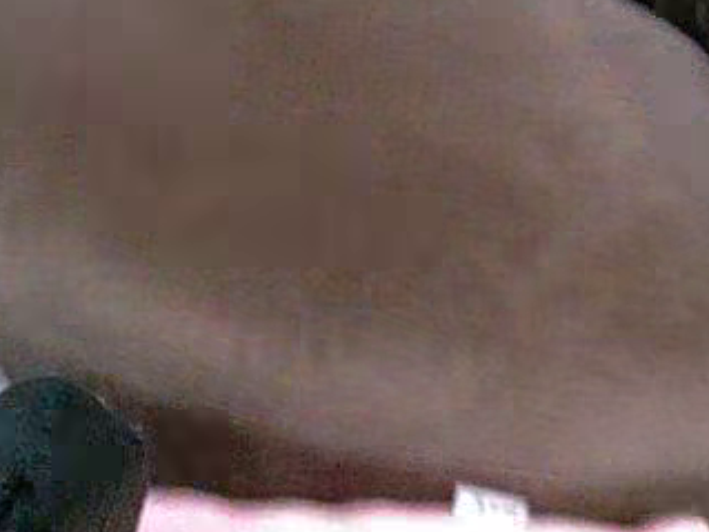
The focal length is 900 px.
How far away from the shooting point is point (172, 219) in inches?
16.72

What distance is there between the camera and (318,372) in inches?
15.06

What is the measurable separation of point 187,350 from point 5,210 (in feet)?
0.41

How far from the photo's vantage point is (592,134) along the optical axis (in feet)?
1.63

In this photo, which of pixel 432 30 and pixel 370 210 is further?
pixel 432 30

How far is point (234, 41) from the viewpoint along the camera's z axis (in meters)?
0.52

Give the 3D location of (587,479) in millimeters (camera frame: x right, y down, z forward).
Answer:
(101, 92, 381)

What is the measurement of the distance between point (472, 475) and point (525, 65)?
0.27 meters

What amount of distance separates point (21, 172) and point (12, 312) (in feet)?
0.24

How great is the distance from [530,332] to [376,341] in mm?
68

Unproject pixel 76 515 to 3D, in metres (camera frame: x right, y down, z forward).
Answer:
(-0.024, 0.022, 0.076)

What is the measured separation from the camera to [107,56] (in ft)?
1.65

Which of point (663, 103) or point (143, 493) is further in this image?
point (663, 103)

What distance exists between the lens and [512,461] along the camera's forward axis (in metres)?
0.38

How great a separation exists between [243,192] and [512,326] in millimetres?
140

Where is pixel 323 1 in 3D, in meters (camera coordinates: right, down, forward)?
(-0.019, -0.159, 0.569)

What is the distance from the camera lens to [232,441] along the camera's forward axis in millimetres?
394

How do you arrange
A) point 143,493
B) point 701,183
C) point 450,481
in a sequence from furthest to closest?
point 701,183
point 450,481
point 143,493

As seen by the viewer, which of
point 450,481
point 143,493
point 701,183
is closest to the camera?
point 143,493

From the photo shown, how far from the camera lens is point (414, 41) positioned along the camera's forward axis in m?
0.54

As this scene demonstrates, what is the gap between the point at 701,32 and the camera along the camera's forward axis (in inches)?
25.07

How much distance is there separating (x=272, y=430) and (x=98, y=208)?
137mm
